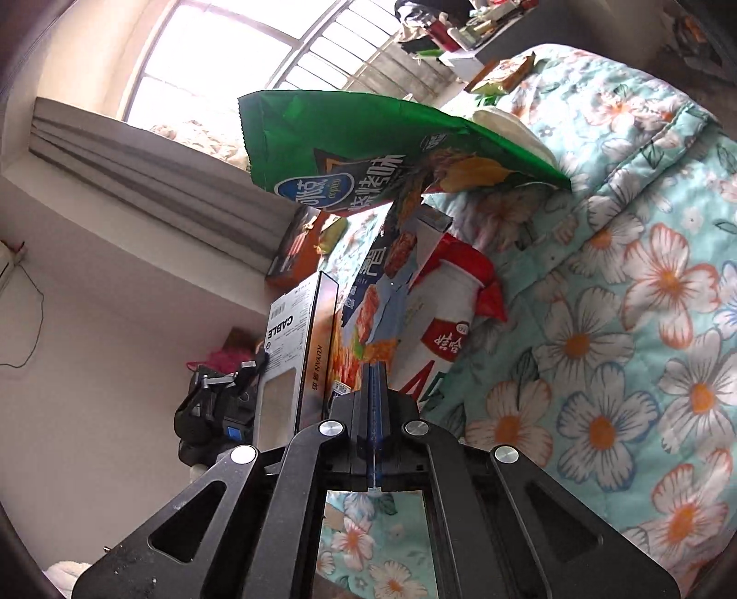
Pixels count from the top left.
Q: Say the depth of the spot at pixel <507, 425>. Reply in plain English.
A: Close to 16.4 cm.
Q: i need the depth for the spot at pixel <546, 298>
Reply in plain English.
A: Its depth is about 17.7 cm.
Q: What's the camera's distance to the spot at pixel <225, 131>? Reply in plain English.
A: Close to 167.5 cm.
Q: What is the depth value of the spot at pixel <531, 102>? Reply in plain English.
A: Approximately 23.5 cm.
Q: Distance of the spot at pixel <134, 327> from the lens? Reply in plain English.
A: Around 107.1 cm.
